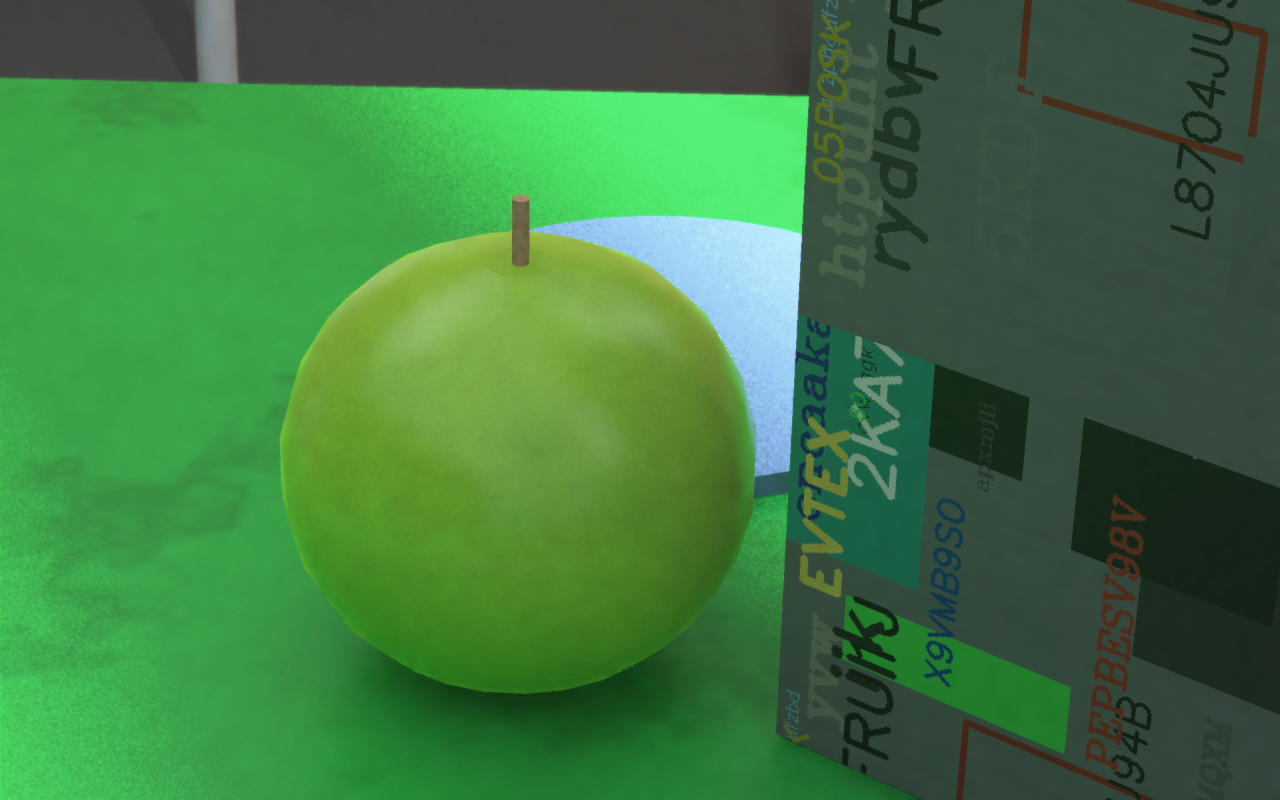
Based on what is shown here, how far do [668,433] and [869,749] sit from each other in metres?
0.055

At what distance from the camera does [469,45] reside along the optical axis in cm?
235.1

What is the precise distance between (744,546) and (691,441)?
7.0 centimetres

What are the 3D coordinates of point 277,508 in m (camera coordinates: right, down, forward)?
(-0.059, 0.018, 0.518)

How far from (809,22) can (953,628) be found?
2002 mm

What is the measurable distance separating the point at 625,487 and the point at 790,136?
23.3cm

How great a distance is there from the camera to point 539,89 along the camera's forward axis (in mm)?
2280

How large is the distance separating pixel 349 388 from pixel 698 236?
0.562 feet

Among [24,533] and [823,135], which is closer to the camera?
[823,135]

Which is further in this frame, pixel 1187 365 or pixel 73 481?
pixel 73 481

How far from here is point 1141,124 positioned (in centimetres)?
38.4

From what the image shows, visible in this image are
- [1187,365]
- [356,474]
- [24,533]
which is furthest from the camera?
[24,533]

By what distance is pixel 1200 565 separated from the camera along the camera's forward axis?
1.321ft

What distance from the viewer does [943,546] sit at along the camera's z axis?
0.428 meters

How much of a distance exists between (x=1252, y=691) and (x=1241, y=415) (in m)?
0.039

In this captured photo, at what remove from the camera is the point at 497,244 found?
0.459m

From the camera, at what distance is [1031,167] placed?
15.60 inches

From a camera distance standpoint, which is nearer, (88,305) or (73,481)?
(73,481)

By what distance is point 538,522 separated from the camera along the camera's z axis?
43.4 cm

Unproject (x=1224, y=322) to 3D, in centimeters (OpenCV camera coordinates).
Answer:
(7.2, -0.9, 38.7)

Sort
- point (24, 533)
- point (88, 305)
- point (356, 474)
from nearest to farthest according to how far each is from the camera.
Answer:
point (356, 474)
point (24, 533)
point (88, 305)

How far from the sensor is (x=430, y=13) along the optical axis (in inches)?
94.73

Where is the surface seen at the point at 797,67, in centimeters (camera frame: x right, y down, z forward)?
(11.6, -24.5, 232.8)
